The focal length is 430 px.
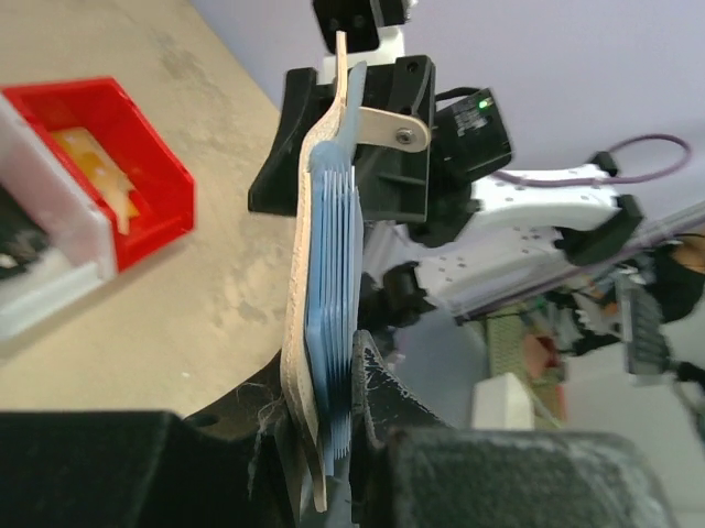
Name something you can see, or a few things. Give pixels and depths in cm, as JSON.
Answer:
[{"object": "holder", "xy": [297, 329], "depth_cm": 9.6}]

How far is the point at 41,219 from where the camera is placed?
403mm

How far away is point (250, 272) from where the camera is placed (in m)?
0.600

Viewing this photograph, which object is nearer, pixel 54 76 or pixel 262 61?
pixel 54 76

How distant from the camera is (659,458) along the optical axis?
2.371 m

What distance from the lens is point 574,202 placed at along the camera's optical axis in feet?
1.475

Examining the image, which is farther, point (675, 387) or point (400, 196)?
point (675, 387)

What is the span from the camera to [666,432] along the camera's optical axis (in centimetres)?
245.2

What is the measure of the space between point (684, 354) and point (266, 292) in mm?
3068

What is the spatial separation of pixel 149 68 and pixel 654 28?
29.37 inches

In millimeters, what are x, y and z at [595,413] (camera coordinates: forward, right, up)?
(2779, 1555, -953)

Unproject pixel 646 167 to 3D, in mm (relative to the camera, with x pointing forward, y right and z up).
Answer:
(745, 506, 176)

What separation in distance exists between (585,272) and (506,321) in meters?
0.282

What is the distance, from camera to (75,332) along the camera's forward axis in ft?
1.318

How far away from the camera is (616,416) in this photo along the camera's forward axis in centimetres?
268.2

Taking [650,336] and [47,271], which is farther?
[650,336]

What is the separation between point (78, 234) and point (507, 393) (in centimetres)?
78.7

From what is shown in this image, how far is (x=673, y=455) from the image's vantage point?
7.696 ft
